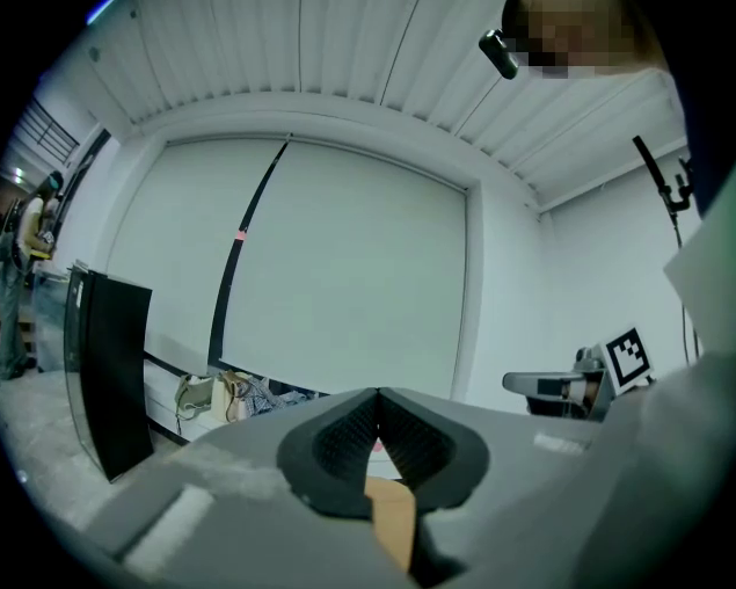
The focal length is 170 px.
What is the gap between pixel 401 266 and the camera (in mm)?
1196

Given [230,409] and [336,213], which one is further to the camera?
[336,213]

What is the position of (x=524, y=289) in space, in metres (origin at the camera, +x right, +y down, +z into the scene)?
(1.288, -0.044, 1.154)

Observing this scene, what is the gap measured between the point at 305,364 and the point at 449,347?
3.307ft

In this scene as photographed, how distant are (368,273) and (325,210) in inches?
21.72

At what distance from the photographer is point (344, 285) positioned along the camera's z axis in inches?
44.35

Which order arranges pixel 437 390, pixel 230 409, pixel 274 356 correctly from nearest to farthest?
pixel 230 409, pixel 274 356, pixel 437 390

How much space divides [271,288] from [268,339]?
0.332 metres

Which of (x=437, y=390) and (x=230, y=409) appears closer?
(x=230, y=409)

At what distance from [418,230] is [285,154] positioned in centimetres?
128.0

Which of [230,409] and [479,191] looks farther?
[479,191]

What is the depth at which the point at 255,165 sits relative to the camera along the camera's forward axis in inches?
43.17

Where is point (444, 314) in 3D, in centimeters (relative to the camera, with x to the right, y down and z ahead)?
(55.6, 14.8, 120.6)

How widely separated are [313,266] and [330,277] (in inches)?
5.49

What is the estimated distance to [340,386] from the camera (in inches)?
41.45

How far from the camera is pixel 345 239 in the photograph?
1.160 meters

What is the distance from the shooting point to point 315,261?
1117 mm

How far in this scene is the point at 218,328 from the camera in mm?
984

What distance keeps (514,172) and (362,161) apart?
1.522 m

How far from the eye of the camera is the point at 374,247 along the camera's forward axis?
1.183 m

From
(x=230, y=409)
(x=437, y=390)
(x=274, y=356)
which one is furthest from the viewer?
(x=437, y=390)

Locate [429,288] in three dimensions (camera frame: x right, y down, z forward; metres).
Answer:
(0.440, -0.046, 1.210)

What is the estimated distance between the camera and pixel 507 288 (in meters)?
1.123
